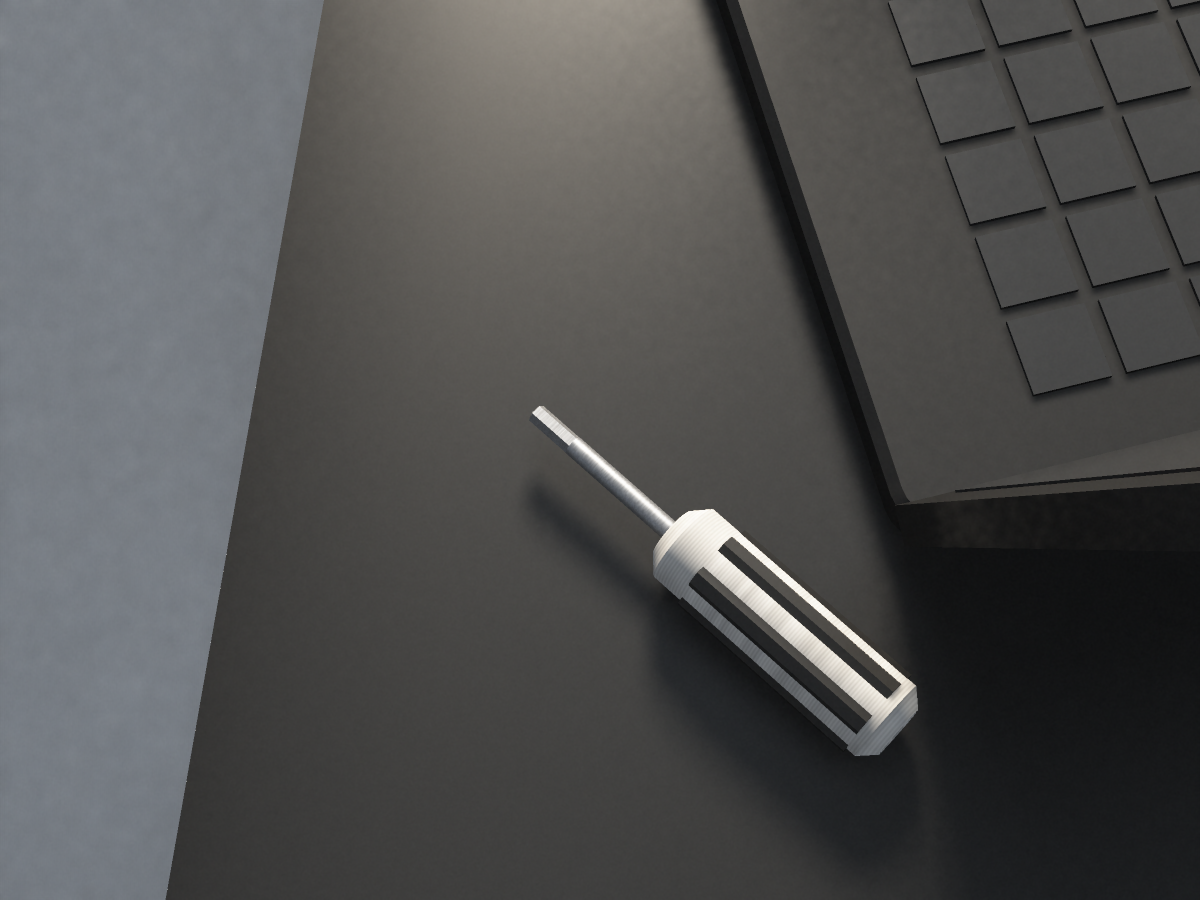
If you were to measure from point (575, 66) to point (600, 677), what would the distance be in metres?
0.134

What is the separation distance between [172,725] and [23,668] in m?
0.085

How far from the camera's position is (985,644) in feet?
1.160

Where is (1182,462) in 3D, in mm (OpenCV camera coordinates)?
(78, 2, 251)

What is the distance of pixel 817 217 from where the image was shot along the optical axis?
0.373 metres

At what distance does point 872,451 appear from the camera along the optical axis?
36.0 centimetres

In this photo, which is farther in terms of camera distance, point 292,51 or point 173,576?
point 292,51

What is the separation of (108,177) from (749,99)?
6.60 inches

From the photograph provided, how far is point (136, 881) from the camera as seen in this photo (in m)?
0.315

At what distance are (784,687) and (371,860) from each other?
81mm

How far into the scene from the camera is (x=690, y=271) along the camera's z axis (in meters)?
0.382

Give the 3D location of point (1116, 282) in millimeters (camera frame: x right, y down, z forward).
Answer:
(102, -33, 368)

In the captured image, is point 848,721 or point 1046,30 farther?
point 1046,30

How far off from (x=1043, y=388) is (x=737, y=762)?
0.304 feet

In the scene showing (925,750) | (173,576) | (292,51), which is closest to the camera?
(173,576)

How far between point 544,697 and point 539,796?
0.061 ft

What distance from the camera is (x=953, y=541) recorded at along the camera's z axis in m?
0.318

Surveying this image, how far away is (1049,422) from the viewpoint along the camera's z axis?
35.7 cm

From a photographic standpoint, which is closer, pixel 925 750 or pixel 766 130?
pixel 925 750

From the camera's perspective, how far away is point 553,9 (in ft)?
1.327

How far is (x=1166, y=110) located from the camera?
381 mm

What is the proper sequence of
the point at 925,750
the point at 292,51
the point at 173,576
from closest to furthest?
the point at 173,576, the point at 925,750, the point at 292,51

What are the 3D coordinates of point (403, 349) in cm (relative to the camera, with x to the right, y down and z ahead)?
(-4.0, -2.0, 37.5)
